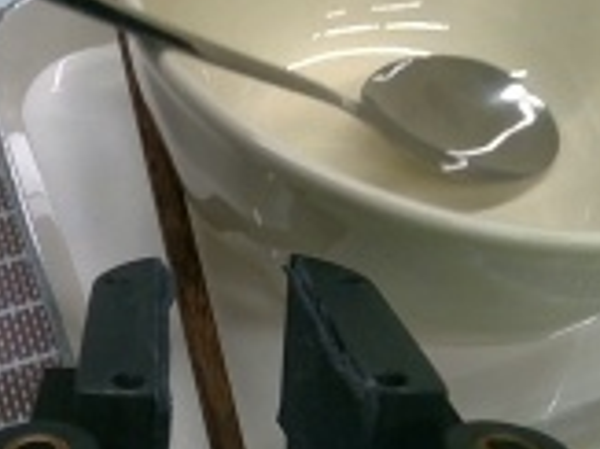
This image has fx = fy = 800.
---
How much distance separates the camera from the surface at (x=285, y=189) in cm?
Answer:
about 10.8 centimetres
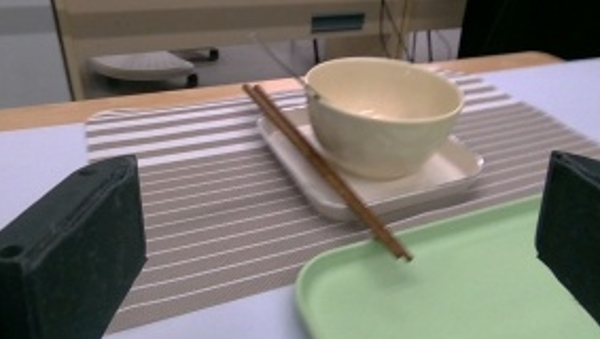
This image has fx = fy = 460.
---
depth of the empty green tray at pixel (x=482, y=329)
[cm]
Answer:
about 24.4 centimetres
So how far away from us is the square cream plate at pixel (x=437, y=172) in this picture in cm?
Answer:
about 37.2 centimetres
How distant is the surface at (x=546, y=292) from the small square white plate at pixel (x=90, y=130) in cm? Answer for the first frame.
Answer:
about 11.6 centimetres
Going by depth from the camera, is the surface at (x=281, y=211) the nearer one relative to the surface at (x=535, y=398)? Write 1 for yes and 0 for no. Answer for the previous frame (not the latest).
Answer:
1
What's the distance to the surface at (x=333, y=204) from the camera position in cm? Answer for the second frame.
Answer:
about 30.4 centimetres
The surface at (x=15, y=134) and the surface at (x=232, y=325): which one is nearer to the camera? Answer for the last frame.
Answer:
the surface at (x=232, y=325)
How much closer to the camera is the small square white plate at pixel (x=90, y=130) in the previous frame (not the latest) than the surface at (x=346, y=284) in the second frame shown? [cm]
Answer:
7.4 centimetres
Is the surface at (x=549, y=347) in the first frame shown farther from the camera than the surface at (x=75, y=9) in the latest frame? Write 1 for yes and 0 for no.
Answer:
0
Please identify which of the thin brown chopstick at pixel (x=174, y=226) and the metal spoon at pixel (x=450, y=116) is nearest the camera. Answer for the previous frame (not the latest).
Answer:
the thin brown chopstick
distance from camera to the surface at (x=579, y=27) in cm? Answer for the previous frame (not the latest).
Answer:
about 19.0 centimetres
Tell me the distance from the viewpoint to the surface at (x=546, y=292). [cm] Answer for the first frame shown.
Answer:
about 11.6 centimetres
